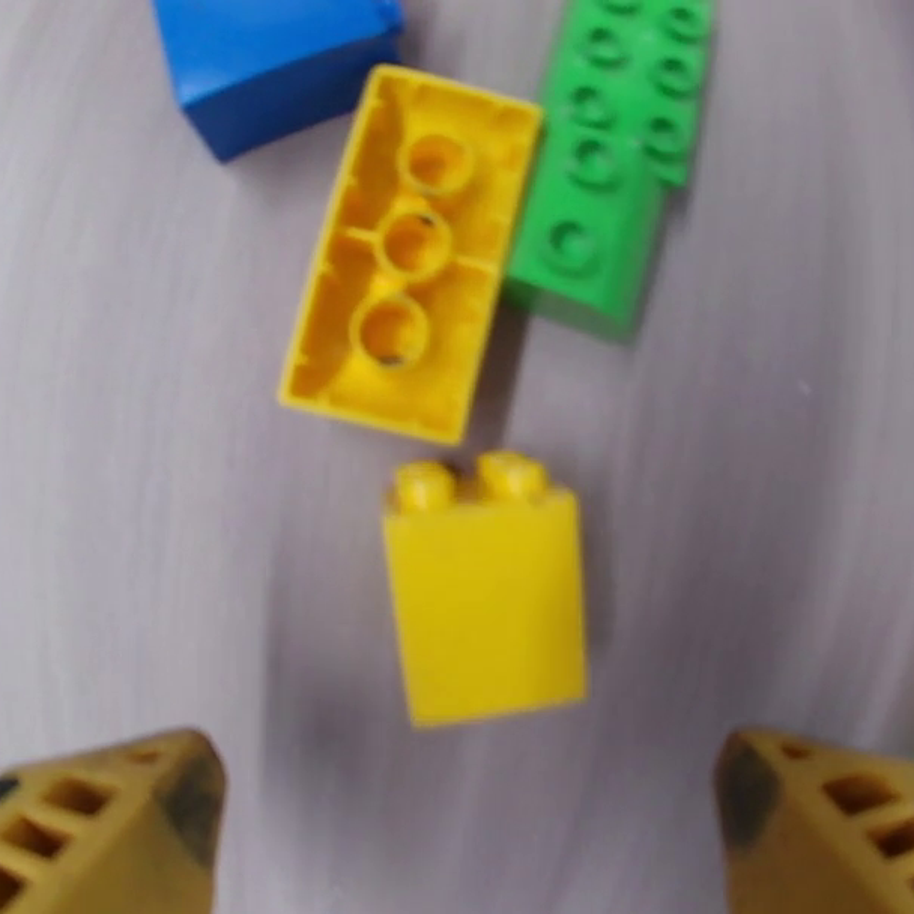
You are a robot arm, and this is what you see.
Question: Of the upside-down yellow brick at (411, 256) and the small yellow brick at (486, 603), which would the gripper's fingertips have to travel a shorter distance to reach?
Answer: small yellow brick

Question: In the picture, would the green brick at (618, 152) be moved right or left to get to the upside-down yellow brick at (411, 256)?
Answer: left

Question: Which way in the image, up or down, should the robot move the green brick at (618, 152) to put it at the small yellow brick at (486, 603)?
Answer: down

Question: i'm wondering: would 0.07 m forward take the fingertips past the green brick at (618, 152)? Answer yes or no.
Answer: Yes.

